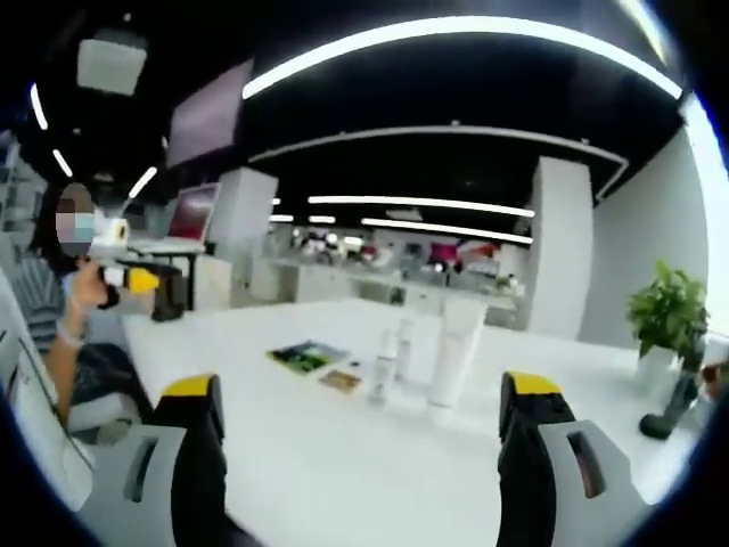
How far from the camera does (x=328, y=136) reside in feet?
10.133

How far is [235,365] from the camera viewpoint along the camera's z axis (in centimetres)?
38.1

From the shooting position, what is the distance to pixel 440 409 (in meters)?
0.298

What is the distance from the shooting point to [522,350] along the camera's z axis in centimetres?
68.1

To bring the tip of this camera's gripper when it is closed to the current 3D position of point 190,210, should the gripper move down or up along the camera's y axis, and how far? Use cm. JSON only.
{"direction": "up", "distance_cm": 29.6}

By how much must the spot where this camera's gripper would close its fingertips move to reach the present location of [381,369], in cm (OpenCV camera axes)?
(1.7, 9.4, 22.1)

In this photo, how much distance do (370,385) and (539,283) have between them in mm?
2580

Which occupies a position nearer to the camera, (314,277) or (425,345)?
(425,345)

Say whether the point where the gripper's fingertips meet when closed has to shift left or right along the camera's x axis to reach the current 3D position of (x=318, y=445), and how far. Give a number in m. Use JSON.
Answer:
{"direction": "left", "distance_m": 0.064}

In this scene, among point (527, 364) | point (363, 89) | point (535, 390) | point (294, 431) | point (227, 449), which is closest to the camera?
point (535, 390)

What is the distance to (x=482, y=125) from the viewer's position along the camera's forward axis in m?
2.156

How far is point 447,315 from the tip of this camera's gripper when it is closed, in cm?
20.7

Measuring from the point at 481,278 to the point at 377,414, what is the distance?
4716mm

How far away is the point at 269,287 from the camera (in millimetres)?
3847

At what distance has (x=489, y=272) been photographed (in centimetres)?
474.4

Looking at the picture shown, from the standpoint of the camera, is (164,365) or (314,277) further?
(314,277)

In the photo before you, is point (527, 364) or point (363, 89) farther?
point (363, 89)

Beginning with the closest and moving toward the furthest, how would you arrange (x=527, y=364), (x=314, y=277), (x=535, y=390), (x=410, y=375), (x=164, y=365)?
1. (x=535, y=390)
2. (x=164, y=365)
3. (x=410, y=375)
4. (x=527, y=364)
5. (x=314, y=277)

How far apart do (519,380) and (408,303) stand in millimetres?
2513

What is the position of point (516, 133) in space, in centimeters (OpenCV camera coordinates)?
(168.1, -150.7, 193.1)

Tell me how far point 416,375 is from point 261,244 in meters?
4.449

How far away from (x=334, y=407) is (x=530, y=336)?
978mm

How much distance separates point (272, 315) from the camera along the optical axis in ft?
2.479

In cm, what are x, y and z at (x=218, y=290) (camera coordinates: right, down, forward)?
(-132.9, 16.8, 194.6)

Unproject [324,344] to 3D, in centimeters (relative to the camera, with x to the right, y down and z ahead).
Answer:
(-9.6, 18.1, 58.0)

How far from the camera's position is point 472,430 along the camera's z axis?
10.91 inches

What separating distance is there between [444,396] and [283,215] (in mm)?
5901
